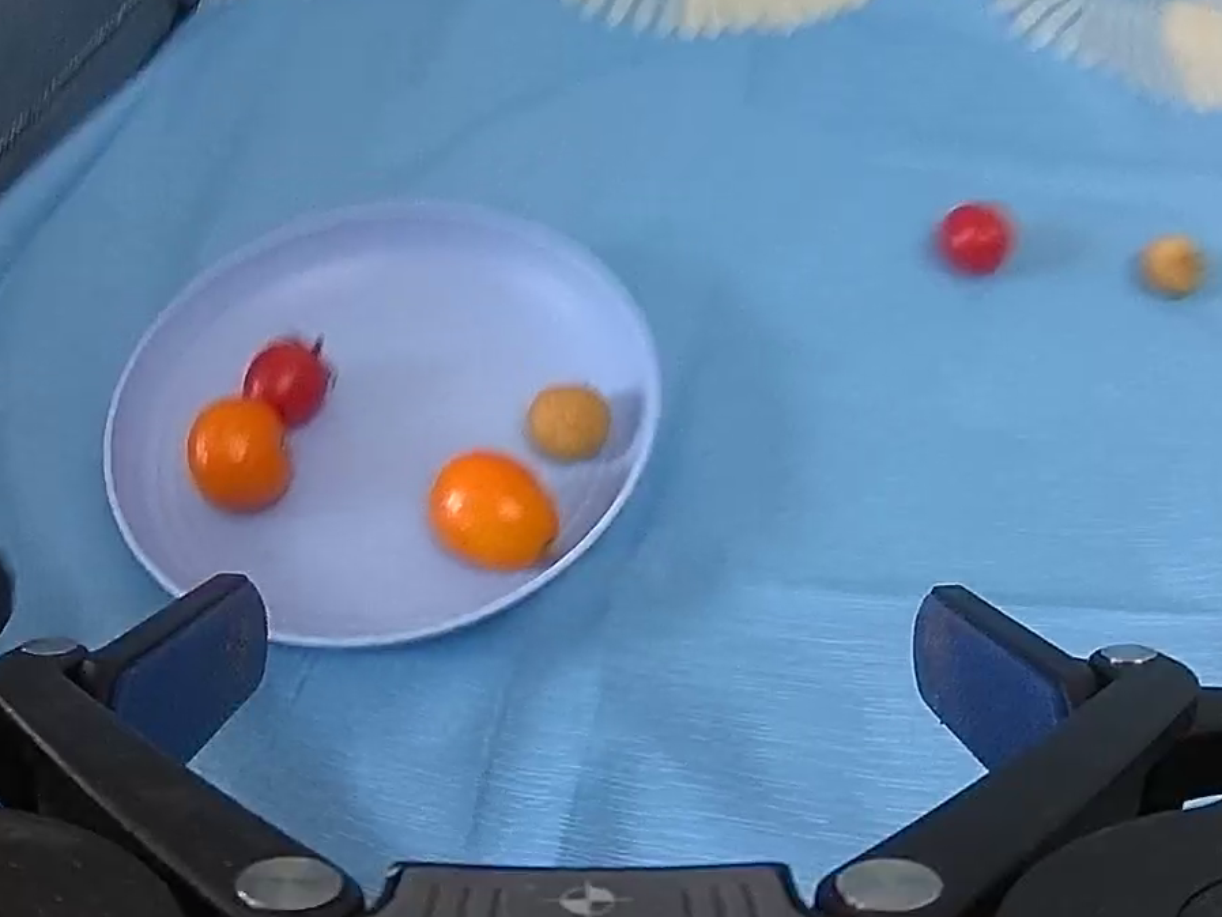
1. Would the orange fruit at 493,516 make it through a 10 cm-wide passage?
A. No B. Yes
B.
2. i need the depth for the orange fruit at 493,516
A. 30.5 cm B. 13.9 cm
A.
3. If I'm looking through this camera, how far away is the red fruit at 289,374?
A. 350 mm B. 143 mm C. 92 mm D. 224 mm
A.
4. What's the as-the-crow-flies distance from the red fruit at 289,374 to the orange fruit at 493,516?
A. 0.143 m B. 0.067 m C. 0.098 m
C.
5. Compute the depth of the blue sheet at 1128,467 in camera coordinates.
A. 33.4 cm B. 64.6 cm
A.
